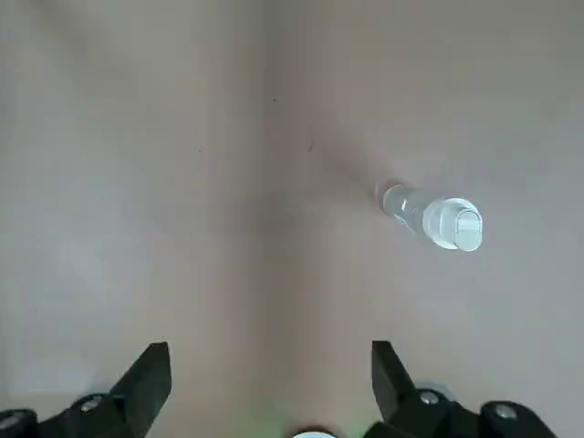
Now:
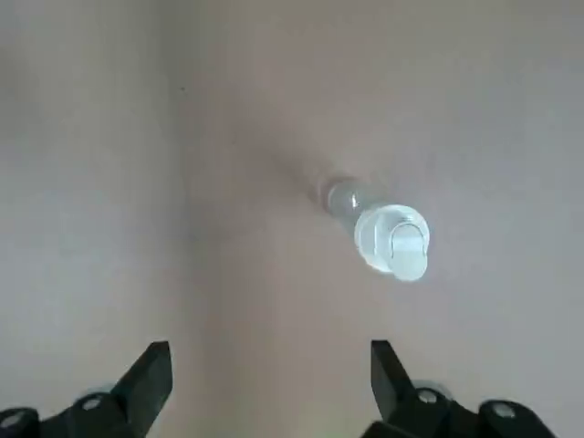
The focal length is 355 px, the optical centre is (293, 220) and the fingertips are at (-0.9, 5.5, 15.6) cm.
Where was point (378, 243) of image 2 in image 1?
[443, 226]
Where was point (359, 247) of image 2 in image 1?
[426, 229]
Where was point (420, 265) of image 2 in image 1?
[476, 240]
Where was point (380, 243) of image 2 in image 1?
[445, 226]
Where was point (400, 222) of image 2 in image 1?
[463, 209]
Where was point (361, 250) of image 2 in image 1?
[428, 231]
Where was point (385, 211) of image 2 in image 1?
[448, 202]
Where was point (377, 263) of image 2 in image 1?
[441, 241]
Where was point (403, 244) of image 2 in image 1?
[466, 225]
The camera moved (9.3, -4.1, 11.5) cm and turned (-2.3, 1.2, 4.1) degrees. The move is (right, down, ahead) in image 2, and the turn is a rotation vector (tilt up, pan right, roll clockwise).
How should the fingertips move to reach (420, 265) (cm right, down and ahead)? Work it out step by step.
Same point in image 1: (476, 240)
Lens distortion: small
With the camera's turn undone = (476, 240) rotated by (2.3, -1.2, -4.1) degrees = (467, 213)
Shift in y = 213 - 265 = -52 px
Pixels from centre = 213 - 220 = -7 px
Depth = (focal length * move down - pixels from centre * move ahead) / shift = (355 * (-4.1) - (-7) * 11.5) / (-52) = (-1455.5 - (-80.5)) / (-52) = -1375 / (-52) = 26.4 cm
Right of the camera = (x - centre x) * depth / focal length = (420 - 293) * 26.4 / 355 = 9.4 cm
Down from the camera = (y - centre y) * depth / focal length = (265 - 220) * 26.4 / 355 = 3.3 cm
Offset = (right, down, depth) - fingertips = (9.4, 3.3, 26.4) - (-0.9, 5.5, 15.6) = (10.3, -2.2, 10.8) cm
Between the fingers? no
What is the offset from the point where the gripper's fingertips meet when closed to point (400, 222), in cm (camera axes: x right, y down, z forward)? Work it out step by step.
Same point in image 1: (463, 209)
Lens distortion: small
With the camera's turn undone = (463, 209) rotated by (2.3, -1.2, -4.1) degrees = (453, 183)
Shift in x = 453 - 400 = 53 px
Pixels from centre = 453 - 293 = 160 px
Depth = (focal length * move right - pixels from centre * move ahead) / shift = (355 * 9.3 - 160 * 11.5) / 53 = (3301.5 - 1840) / 53 = 1461.5 / 53 = 27.6 cm
Right of the camera = (x - centre x) * depth / focal length = (400 - 293) * 27.6 / 355 = 8.3 cm
Down from the camera = (y - centre y) * depth / focal length = (222 - 220) * 27.6 / 355 = 0.2 cm
Offset = (right, down, depth) - fingertips = (8.3, 0.2, 27.6) - (-0.9, 5.5, 15.6) = (9.2, -5.3, 12.0) cm
Between the fingers? no
